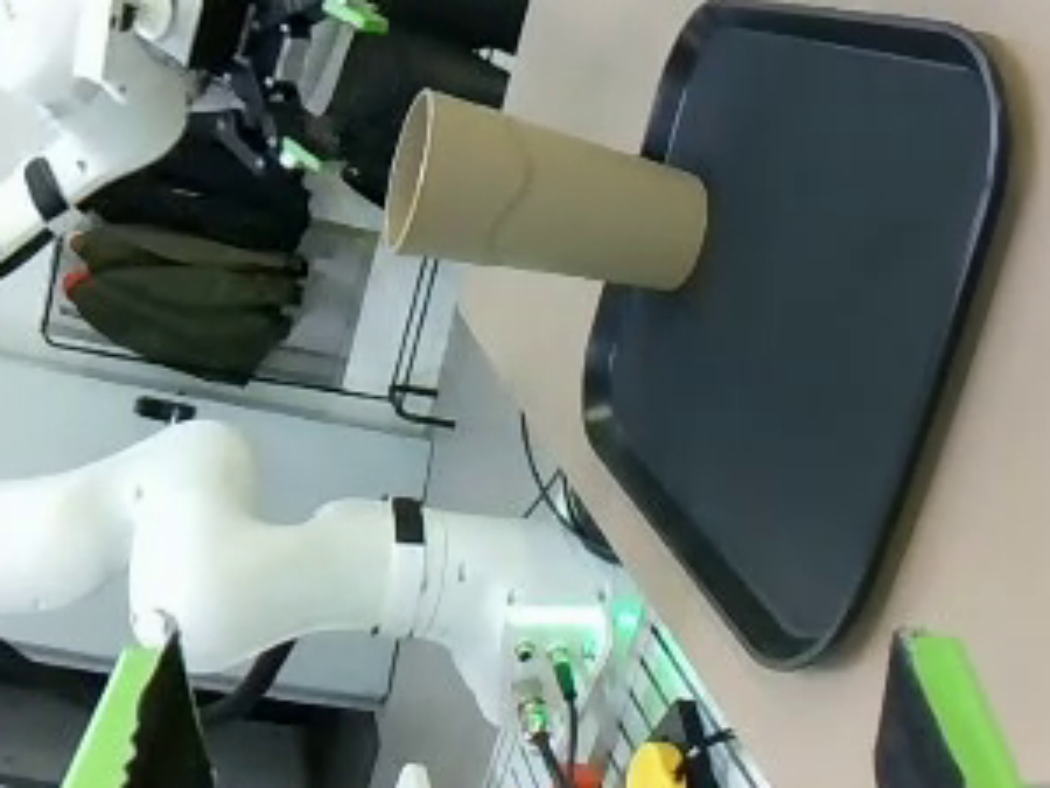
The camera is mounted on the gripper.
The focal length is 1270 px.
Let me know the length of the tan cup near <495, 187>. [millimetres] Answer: 168 mm
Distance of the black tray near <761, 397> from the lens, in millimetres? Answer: 572 mm
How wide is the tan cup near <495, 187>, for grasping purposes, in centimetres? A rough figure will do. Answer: 7 cm
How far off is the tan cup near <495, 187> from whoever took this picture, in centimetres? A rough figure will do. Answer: 62 cm
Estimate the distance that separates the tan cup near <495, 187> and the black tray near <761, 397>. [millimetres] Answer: 163 mm
